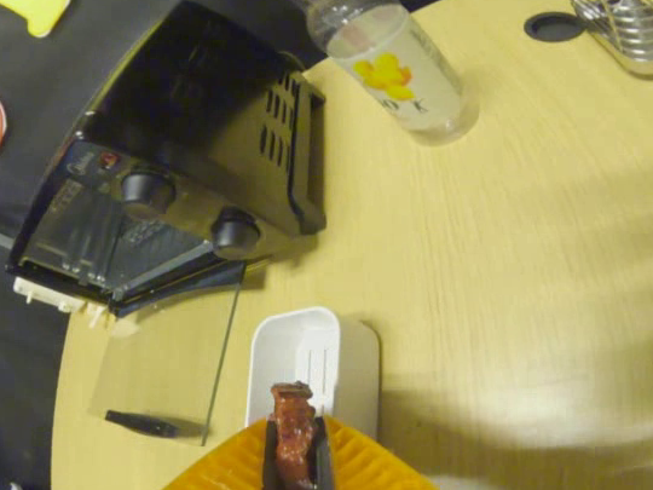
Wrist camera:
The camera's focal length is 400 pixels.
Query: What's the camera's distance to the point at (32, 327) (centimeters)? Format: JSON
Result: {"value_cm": 79.2}
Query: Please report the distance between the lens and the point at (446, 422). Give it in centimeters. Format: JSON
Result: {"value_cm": 19.0}
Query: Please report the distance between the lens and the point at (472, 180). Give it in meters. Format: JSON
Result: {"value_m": 0.253}
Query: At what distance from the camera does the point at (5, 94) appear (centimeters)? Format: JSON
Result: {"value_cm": 51.2}
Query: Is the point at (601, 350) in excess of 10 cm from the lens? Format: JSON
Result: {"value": true}
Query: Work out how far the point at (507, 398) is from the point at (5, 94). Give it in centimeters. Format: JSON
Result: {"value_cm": 90.6}
